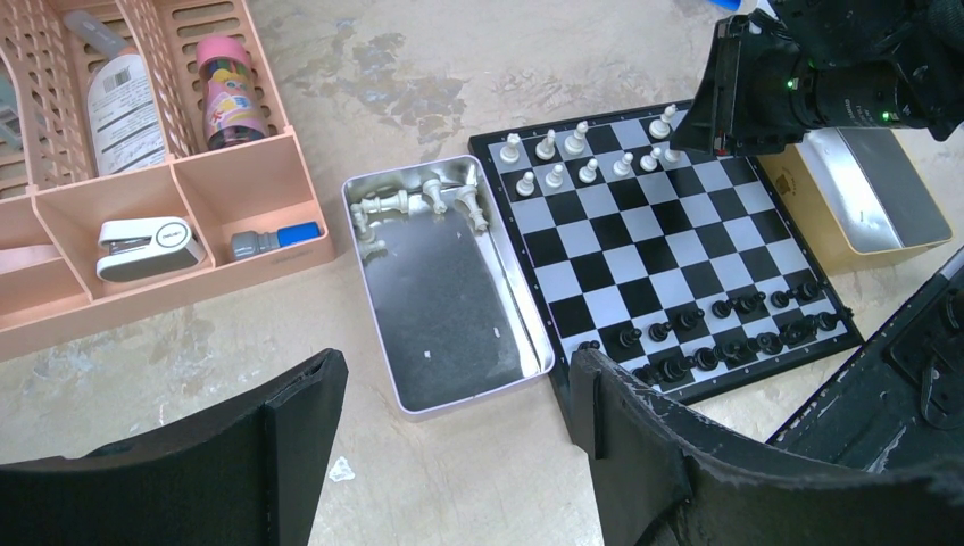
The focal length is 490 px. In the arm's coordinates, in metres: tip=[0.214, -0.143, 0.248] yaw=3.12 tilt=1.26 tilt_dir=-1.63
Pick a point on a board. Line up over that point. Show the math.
Board: pixel (643, 245)
Where the gripper would land: (441, 444)
Offset right in the image ≈ 0.171 m
Offset up in the image ≈ 0.168 m
Image right, in the arm's axes = (cos(yaw), sin(yaw)) = (cos(3.12), sin(3.12)) = (-1.000, 0.022)
Image up, in the arm's axes = (-sin(yaw), cos(yaw)) = (-0.022, -1.000)
Move = offset right × image right + offset up × image up = 0.171 × (-1.000, 0.022) + 0.168 × (-0.022, -1.000) = (-0.175, -0.164) m
New position = tip + move = (0.214, -0.143) + (-0.175, -0.164) = (0.039, -0.307) m
Distance to move = √((-0.175)² + (-0.164)²) = 0.240 m
Lined up to begin with (within 0.02 m)? 0.240 ≥ 0.02, so no
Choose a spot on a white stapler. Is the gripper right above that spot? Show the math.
White stapler: pixel (151, 245)
Where the gripper would land: (441, 444)
Offset right in the image ≈ -0.208 m
Offset up in the image ≈ 0.123 m
Image right, in the arm's axes = (cos(yaw), sin(yaw)) = (cos(3.12), sin(3.12)) = (-1.000, 0.022)
Image up, in the arm's axes = (-sin(yaw), cos(yaw)) = (-0.022, -1.000)
Move = offset right × image right + offset up × image up = -0.208 × (-1.000, 0.022) + 0.123 × (-0.022, -1.000) = (0.205, -0.128) m
New position = tip + move = (0.214, -0.143) + (0.205, -0.128) = (0.419, -0.271) m
Distance to move = √(0.205² + (-0.128)²) = 0.242 m
Lined up (within 0.02 m)? 0.242 ≥ 0.02, so no
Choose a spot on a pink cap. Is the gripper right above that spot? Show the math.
Pink cap: pixel (218, 46)
Where the gripper would land: (441, 444)
Offset right in the image ≈ -0.207 m
Offset up in the image ≈ 0.320 m
Image right, in the arm's axes = (cos(yaw), sin(yaw)) = (cos(3.12), sin(3.12)) = (-1.000, 0.022)
Image up, in the arm's axes = (-sin(yaw), cos(yaw)) = (-0.022, -1.000)
Move = offset right × image right + offset up × image up = -0.207 × (-1.000, 0.022) + 0.320 × (-0.022, -1.000) = (0.200, -0.325) m
New position = tip + move = (0.214, -0.143) + (0.200, -0.325) = (0.414, -0.468) m
Distance to move = √(0.200² + (-0.325)²) = 0.382 m
Lined up (within 0.02 m)? 0.382 ≥ 0.02, so no
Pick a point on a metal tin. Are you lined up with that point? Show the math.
Metal tin: pixel (463, 336)
Where the gripper would land: (441, 444)
Offset right in the image ≈ 0.014 m
Offset up in the image ≈ 0.083 m
Image right, in the arm's axes = (cos(yaw), sin(yaw)) = (cos(3.12), sin(3.12)) = (-1.000, 0.022)
Image up, in the arm's axes = (-sin(yaw), cos(yaw)) = (-0.022, -1.000)
Move = offset right × image right + offset up × image up = 0.014 × (-1.000, 0.022) + 0.083 × (-0.022, -1.000) = (-0.016, -0.083) m
New position = tip + move = (0.214, -0.143) + (-0.016, -0.083) = (0.198, -0.226) m
Distance to move = √((-0.016)² + (-0.083)²) = 0.085 m
Lined up (within 0.02 m)? 0.085 ≥ 0.02, so no
